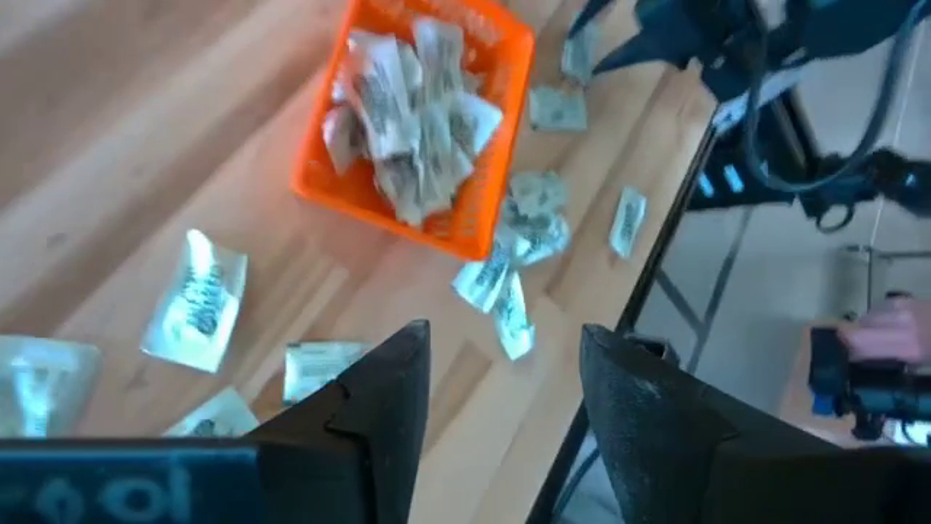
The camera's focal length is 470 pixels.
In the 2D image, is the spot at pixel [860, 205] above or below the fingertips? above
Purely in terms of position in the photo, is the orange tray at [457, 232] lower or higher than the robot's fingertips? higher
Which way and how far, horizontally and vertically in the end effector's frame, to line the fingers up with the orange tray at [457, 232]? left: 1.8 centimeters and down: 2.3 centimeters
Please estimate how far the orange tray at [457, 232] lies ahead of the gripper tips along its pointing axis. ~18.2 centimeters
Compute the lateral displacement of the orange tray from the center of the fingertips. left: 1.8 centimeters
